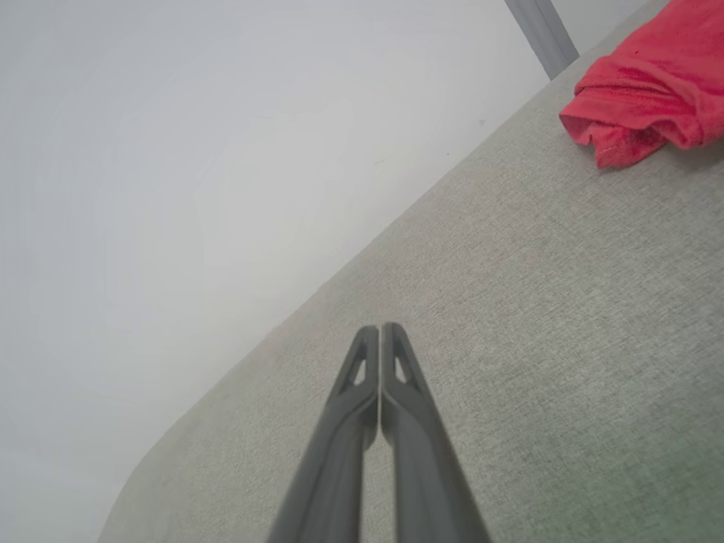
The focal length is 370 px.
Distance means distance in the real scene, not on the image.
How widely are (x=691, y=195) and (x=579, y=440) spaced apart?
5.03 inches

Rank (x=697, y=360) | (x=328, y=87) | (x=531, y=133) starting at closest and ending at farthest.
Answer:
1. (x=697, y=360)
2. (x=531, y=133)
3. (x=328, y=87)

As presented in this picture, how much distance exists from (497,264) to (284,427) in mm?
213

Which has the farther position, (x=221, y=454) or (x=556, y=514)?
(x=221, y=454)

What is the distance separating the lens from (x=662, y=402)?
0.442 feet

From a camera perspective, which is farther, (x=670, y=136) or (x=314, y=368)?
(x=314, y=368)

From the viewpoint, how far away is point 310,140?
534 mm

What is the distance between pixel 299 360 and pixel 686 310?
299 millimetres

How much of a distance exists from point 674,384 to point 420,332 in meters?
0.142

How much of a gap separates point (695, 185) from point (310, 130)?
45.6cm

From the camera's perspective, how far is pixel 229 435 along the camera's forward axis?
1.247 ft

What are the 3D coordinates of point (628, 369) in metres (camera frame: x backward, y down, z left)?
(-0.149, 0.040, -0.110)

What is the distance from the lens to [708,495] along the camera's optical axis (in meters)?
0.112

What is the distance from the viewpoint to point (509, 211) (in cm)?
26.4

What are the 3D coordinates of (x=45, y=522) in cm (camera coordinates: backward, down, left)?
(-87.7, 60.5, 76.3)

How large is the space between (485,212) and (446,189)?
9.1 centimetres

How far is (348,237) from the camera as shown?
2.058ft

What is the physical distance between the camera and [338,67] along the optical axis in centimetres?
50.3

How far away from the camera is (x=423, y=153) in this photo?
0.572 metres

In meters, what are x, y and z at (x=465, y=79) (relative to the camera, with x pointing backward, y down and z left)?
(-0.523, -0.273, -0.148)

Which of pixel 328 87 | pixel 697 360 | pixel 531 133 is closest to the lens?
pixel 697 360

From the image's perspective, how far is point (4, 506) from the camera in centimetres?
85.4

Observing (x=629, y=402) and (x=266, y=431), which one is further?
(x=266, y=431)
